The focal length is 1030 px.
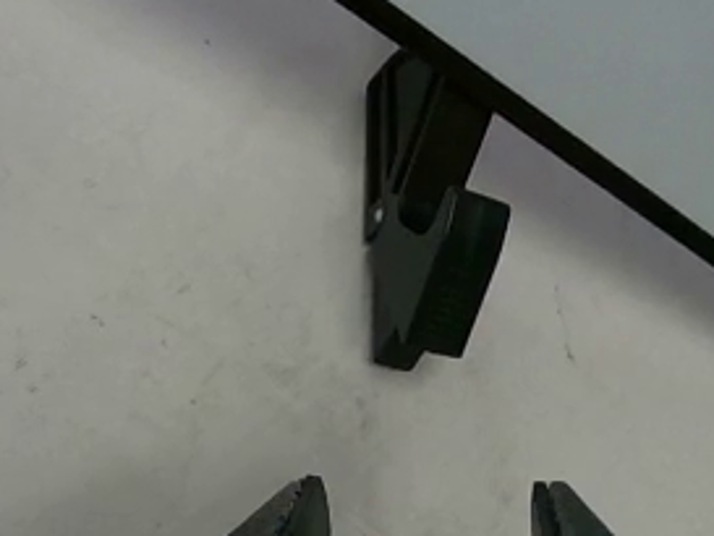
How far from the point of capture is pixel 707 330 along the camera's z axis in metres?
0.269

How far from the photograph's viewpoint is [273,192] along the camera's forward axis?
224mm

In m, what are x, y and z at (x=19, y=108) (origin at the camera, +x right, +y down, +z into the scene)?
(-0.063, -0.029, 0.207)

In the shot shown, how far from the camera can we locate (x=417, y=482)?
8.14 inches

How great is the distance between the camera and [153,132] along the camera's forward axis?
0.218 meters

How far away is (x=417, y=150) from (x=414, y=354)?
0.040 m

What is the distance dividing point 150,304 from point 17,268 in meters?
0.024

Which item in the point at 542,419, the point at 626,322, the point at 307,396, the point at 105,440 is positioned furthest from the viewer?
the point at 626,322

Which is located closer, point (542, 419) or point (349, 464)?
point (349, 464)

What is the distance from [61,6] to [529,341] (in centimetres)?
12.2

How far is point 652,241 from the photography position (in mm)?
275

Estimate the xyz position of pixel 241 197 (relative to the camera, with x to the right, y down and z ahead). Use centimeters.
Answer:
(-2.3, -1.4, 22.0)

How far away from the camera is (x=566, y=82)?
199mm

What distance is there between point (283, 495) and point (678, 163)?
0.117m

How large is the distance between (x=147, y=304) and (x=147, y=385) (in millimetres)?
16

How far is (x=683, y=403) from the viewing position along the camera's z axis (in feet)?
0.823

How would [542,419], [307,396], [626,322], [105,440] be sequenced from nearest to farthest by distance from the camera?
[105,440] → [307,396] → [542,419] → [626,322]

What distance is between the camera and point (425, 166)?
204 mm

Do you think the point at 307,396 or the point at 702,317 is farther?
the point at 702,317

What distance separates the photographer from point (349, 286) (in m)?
0.222

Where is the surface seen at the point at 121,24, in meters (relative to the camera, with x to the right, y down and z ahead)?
(-0.048, -0.050, 0.227)

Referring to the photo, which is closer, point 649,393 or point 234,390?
point 234,390
